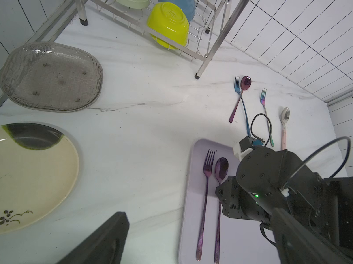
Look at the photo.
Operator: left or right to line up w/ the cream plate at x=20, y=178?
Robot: left
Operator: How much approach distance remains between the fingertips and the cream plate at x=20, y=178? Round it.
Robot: about 0.11 m
